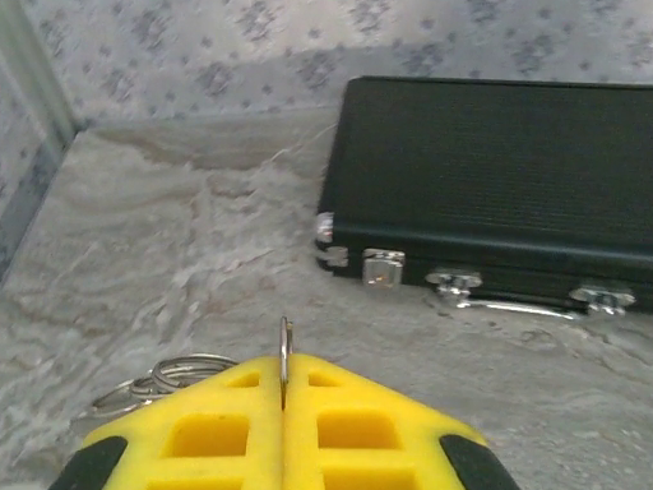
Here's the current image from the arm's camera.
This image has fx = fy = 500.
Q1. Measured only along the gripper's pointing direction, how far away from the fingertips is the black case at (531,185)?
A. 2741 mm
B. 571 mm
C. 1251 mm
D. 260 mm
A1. D

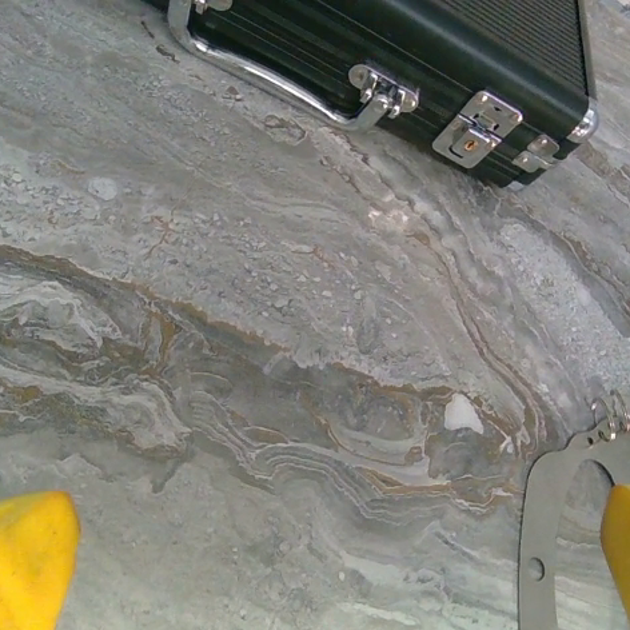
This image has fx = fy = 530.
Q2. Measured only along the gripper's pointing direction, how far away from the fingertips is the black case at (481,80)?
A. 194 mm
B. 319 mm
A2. A

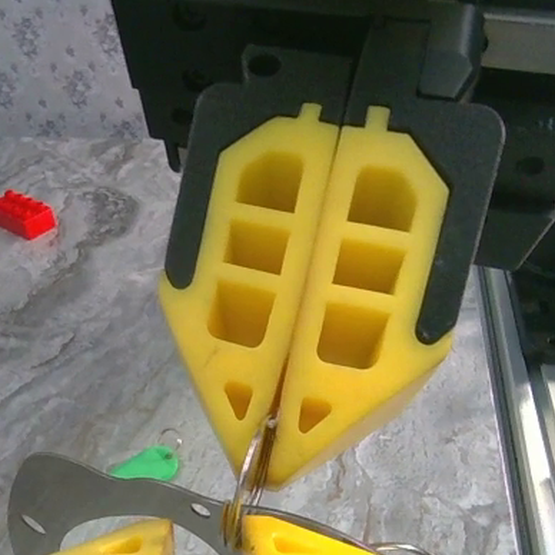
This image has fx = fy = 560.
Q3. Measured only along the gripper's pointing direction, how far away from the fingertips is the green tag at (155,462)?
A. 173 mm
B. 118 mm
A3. A

